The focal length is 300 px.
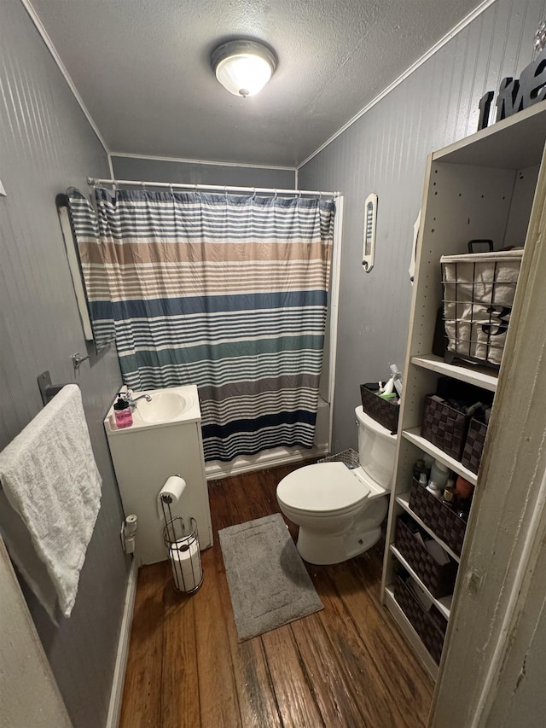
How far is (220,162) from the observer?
2236 millimetres

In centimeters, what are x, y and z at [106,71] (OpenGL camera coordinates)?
(-71, 124, -125)

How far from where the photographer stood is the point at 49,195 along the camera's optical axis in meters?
1.01

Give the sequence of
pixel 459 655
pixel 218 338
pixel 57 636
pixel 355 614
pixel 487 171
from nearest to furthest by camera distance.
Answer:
1. pixel 459 655
2. pixel 57 636
3. pixel 487 171
4. pixel 355 614
5. pixel 218 338

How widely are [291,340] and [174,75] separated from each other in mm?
1522

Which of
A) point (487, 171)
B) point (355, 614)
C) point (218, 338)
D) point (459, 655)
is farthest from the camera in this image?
point (218, 338)

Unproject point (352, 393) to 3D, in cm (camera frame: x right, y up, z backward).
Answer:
(55, -21, -204)

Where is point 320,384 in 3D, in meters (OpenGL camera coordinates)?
(0.40, -0.17, -2.47)

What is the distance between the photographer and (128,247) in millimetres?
1736

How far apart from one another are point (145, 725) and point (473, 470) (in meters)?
1.43

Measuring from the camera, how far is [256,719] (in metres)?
1.05

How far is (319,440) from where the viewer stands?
250 cm

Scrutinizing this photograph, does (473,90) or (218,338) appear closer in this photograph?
(473,90)

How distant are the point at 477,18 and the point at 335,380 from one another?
1.83 meters

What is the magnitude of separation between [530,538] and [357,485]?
1.18 m

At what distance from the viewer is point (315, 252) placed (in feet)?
6.73

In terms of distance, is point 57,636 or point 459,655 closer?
point 459,655

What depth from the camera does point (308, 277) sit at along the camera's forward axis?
2.09 metres

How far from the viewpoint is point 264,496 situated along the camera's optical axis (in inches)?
83.1

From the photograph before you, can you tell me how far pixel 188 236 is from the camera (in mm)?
1821

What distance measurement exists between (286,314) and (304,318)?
0.15 meters

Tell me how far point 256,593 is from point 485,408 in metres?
1.36

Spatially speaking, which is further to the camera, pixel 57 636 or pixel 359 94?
pixel 359 94
